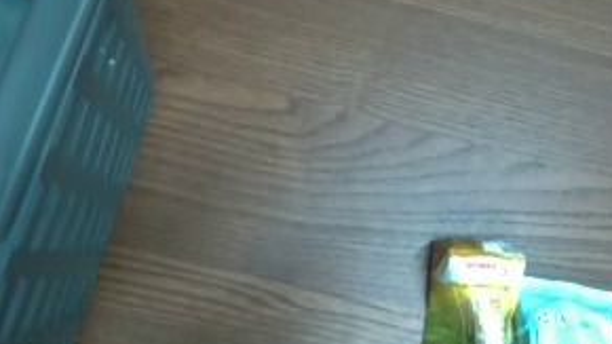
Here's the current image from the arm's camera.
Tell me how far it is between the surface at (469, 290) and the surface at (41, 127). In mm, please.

294

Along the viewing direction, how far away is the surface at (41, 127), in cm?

19.2

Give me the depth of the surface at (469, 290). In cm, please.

41.6

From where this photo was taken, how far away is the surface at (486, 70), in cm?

48.2

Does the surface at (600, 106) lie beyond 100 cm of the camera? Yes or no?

no

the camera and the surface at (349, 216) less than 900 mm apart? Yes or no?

yes

